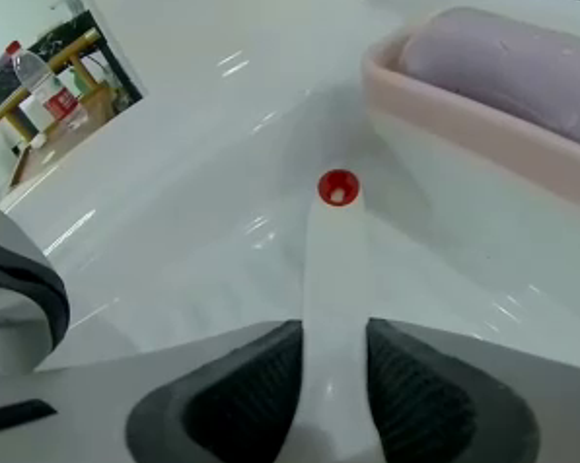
Q: Give the depth of the red cap near x=337, y=189 relative to the camera.
A: 14.3 centimeters
Q: Please estimate how far the red cap near x=337, y=189 lies from the spot at pixel x=565, y=115.
A: 10.3 centimeters
Q: What's the range from the camera to the purple soap bar near x=516, y=84?
A: 7.5 centimeters
Q: Compute the depth of the spot at pixel x=429, y=106 in camera coordinates.
A: 10.2 centimeters
